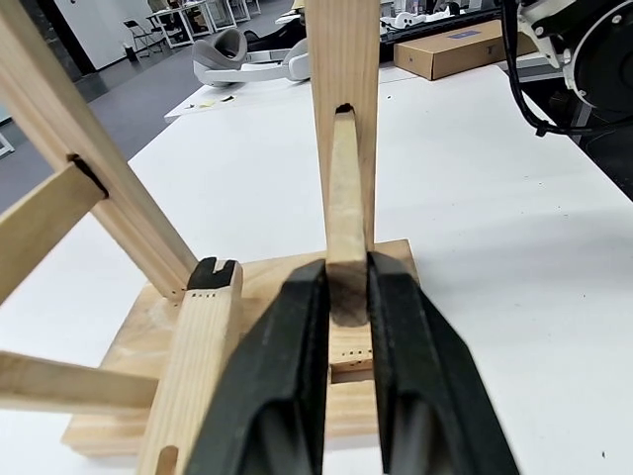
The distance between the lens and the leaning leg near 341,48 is 4.8 in.
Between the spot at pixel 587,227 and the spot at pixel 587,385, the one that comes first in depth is the spot at pixel 587,385.
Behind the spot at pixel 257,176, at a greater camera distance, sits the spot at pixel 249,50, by 15.0 in.
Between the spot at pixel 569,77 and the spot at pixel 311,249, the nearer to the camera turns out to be the spot at pixel 569,77.
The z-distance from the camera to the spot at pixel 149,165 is 20.8 in.
